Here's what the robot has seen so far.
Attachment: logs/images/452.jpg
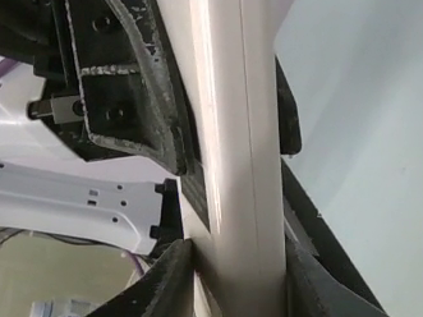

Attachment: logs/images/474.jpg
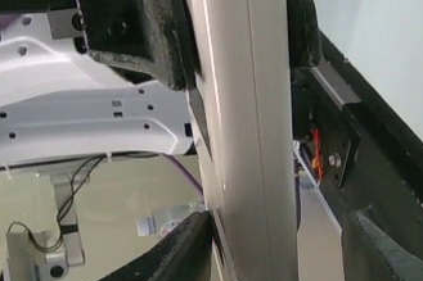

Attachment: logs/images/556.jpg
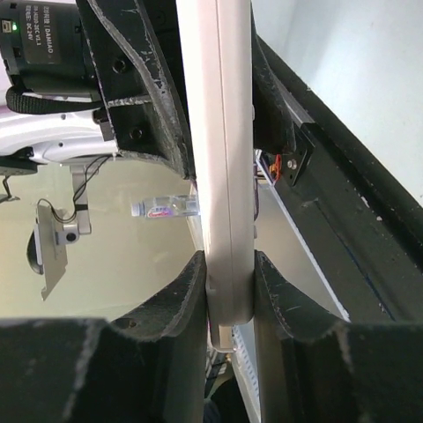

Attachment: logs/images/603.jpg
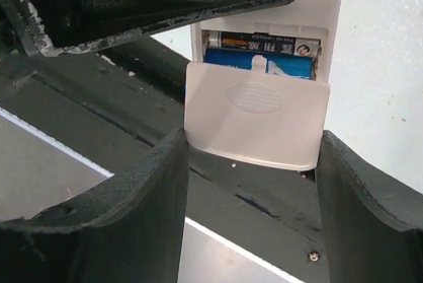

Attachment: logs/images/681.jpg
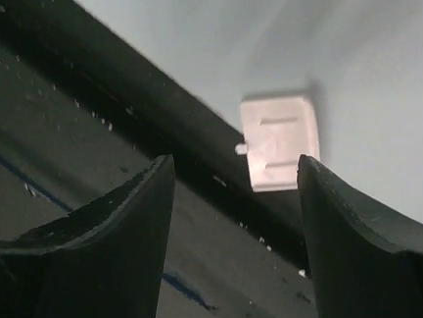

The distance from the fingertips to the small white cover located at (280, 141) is 4.8 centimetres.
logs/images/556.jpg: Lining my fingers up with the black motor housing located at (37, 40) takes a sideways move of 11.9 centimetres left.
